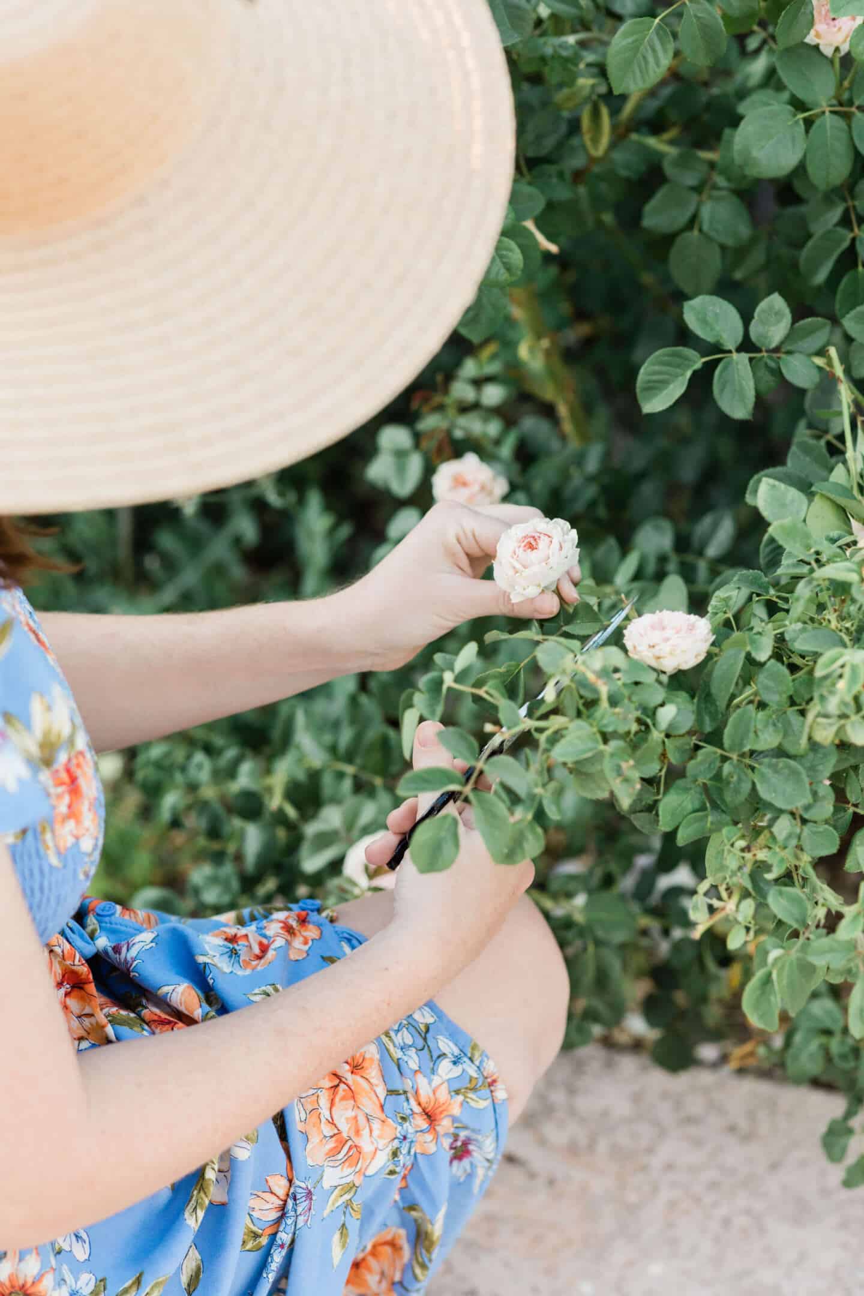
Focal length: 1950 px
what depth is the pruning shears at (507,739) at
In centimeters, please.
107.8 cm
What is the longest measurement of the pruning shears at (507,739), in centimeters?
21.0 cm
